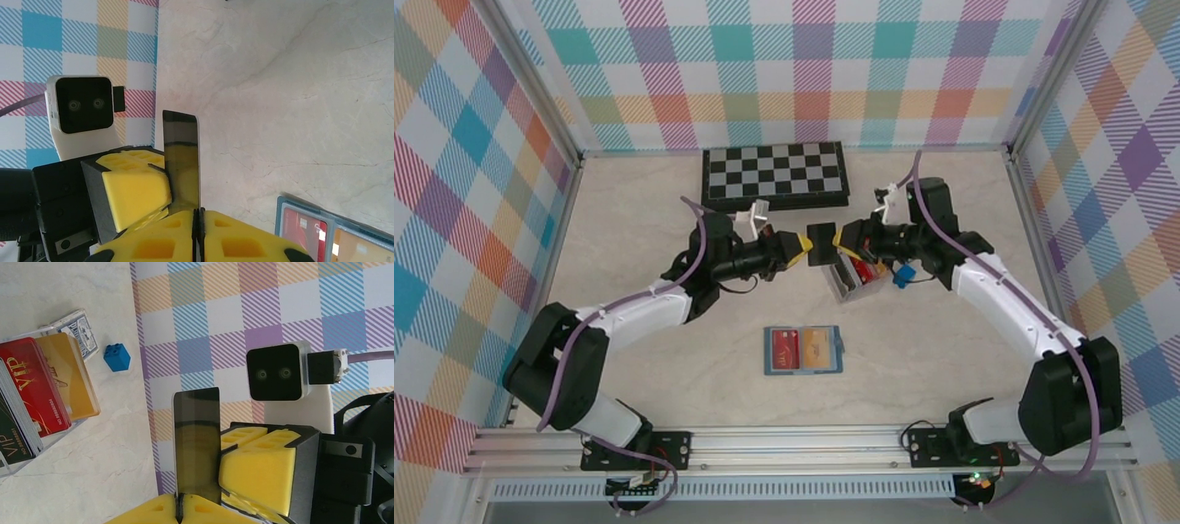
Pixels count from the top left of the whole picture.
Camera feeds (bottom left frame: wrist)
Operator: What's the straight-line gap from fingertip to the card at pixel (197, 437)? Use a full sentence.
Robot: The gap from the gripper tips to the card at pixel (197, 437) is around 3.2 centimeters.
